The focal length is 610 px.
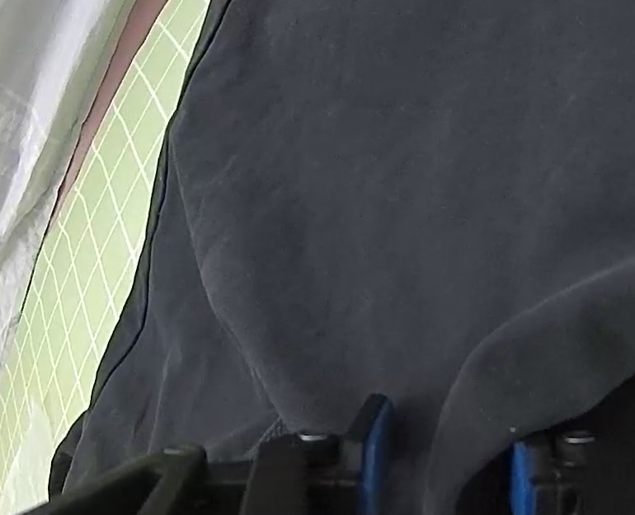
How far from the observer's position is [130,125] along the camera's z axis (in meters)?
0.449

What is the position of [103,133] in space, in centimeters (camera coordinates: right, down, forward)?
(-18.3, -10.1, 48.8)

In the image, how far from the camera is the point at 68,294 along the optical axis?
1.576 ft

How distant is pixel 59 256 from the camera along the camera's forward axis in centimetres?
51.3

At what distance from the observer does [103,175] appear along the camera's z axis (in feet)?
1.539

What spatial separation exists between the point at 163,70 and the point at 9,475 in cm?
43.7

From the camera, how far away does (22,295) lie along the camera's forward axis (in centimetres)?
56.6

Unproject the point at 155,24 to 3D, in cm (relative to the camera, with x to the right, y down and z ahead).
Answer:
(-13.9, -18.7, 46.7)

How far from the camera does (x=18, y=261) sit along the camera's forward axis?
1.805ft

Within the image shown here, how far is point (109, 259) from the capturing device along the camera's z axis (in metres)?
0.428

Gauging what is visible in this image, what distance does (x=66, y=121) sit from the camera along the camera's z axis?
0.490 m

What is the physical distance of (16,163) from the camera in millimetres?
502

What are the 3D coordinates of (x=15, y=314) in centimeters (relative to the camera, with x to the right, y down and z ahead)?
(-31.5, 5.6, 57.6)
